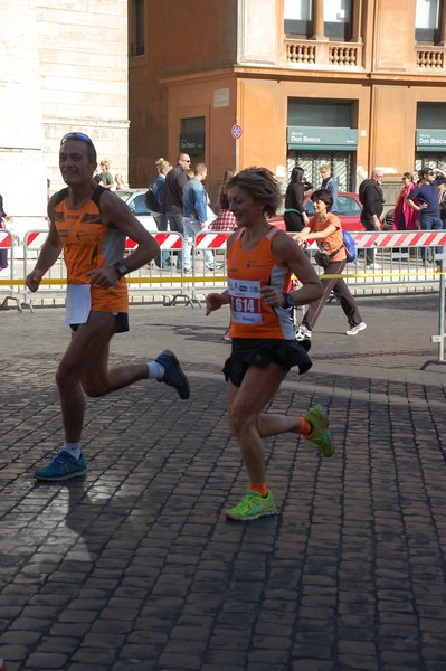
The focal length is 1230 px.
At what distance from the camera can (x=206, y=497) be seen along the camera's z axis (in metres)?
6.50

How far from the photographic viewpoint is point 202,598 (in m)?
4.86

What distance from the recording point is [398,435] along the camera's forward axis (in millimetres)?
8305

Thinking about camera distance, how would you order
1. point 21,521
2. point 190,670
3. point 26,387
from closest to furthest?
point 190,670, point 21,521, point 26,387

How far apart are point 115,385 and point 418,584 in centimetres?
253

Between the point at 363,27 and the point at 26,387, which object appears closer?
the point at 26,387

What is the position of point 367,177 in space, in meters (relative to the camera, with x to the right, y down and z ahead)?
(4.62, -5.07, 39.25)

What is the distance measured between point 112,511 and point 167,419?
100 inches

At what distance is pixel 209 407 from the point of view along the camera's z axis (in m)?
9.25

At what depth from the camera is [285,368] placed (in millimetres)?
6027

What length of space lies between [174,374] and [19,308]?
385 inches

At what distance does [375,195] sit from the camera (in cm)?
2350

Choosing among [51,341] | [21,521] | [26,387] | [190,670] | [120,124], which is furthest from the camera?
[120,124]

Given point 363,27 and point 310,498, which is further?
point 363,27

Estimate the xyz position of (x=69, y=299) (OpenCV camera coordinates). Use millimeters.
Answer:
(-851, -202, 6809)

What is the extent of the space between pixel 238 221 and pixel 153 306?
12.0 meters

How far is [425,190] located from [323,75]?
15.0 m

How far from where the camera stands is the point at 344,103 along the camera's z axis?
39.3 metres

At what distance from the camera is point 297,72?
37688 millimetres

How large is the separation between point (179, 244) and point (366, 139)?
22.1 m

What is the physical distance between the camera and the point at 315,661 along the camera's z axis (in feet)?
13.9

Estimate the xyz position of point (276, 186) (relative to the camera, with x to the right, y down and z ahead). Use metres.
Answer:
(0.26, -0.74, 6.04)

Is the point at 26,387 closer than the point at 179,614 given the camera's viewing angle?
No
